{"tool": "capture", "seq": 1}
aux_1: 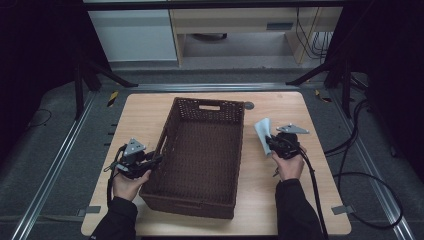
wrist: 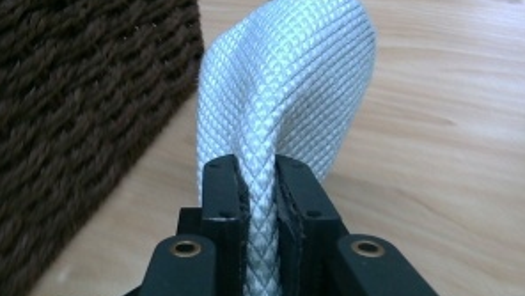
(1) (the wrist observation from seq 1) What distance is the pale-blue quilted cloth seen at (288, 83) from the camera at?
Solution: 100 millimetres.
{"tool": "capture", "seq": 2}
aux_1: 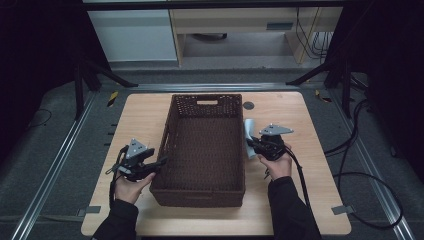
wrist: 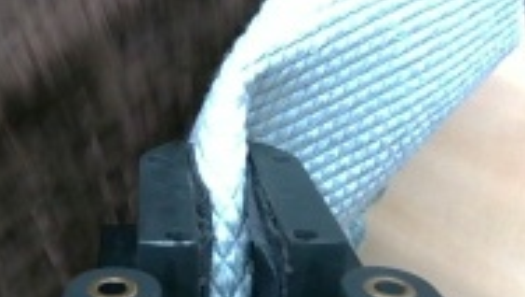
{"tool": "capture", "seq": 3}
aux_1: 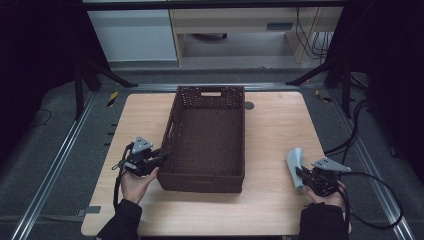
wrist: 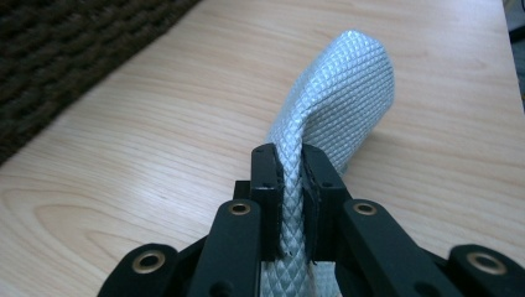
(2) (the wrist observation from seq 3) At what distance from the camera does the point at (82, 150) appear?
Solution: 182 millimetres.
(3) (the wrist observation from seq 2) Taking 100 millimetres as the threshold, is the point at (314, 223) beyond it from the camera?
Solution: No.
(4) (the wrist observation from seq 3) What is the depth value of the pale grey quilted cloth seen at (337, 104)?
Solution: 107 millimetres.
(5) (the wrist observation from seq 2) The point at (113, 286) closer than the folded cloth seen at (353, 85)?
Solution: Yes.
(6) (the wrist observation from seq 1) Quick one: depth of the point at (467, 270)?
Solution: 178 millimetres.
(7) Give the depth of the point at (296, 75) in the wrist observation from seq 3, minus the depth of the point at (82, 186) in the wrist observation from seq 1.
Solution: 41 millimetres.
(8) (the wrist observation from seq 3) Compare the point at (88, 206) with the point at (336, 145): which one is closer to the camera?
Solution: The point at (336, 145).
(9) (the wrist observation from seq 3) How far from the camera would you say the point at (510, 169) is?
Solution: 163 millimetres.
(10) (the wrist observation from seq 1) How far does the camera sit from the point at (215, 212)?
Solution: 77 millimetres.
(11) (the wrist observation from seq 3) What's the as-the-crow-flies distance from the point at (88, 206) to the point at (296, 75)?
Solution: 170 millimetres.
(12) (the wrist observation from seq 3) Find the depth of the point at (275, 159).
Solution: 94 millimetres.
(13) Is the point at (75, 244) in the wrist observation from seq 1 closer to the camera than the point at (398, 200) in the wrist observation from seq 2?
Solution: Yes.
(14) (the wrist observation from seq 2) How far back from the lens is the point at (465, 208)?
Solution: 223 millimetres.
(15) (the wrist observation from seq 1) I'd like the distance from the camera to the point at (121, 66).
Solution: 177 millimetres.
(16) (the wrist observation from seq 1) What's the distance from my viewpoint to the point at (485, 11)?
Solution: 309 millimetres.
